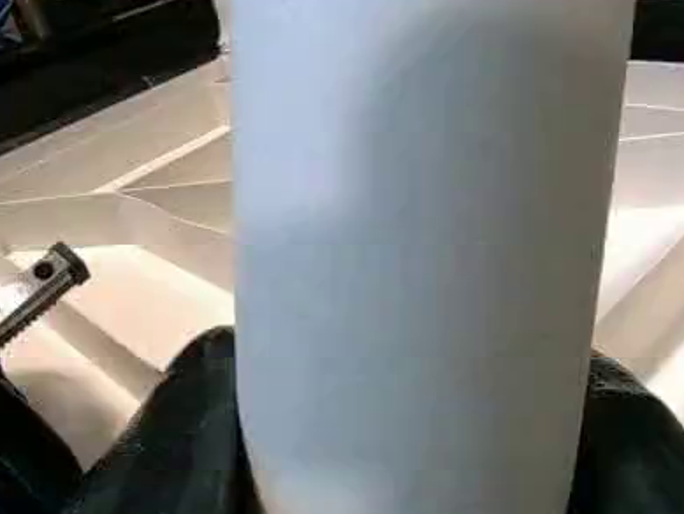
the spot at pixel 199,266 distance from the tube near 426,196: 30.9 cm
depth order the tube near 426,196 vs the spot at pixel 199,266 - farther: the spot at pixel 199,266
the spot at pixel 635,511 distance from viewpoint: 6.1 cm
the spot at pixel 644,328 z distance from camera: 21.3 cm
